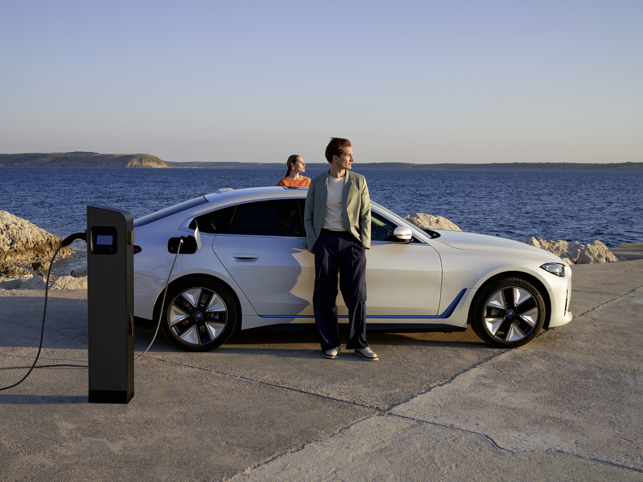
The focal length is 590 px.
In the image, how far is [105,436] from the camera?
11.9ft

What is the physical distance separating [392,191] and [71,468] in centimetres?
7570

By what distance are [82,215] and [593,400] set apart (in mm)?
35409

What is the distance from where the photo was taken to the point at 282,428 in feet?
12.4

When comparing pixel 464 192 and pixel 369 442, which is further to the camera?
pixel 464 192

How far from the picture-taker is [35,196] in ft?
180

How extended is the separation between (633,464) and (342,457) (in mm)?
1665

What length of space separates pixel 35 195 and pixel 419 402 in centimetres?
5824

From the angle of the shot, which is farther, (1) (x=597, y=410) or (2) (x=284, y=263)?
(2) (x=284, y=263)

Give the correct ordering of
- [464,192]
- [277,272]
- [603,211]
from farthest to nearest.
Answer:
[464,192], [603,211], [277,272]

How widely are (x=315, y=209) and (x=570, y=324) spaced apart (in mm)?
3513

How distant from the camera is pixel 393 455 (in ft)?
11.2

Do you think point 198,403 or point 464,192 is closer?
point 198,403

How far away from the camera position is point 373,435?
3.68 metres

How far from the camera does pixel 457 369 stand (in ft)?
16.7

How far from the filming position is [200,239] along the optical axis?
5.44 metres

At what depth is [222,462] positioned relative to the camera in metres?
3.32

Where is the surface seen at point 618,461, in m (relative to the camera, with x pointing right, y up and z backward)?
(1.72, -1.27, -3.41)

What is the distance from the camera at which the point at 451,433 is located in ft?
12.3

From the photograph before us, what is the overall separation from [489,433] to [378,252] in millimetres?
2166

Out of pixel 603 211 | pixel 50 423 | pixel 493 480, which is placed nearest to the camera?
pixel 493 480

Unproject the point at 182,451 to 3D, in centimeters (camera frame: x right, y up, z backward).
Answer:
(-81, -123, -345)

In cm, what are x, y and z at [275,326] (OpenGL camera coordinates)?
(-43, -80, -554)
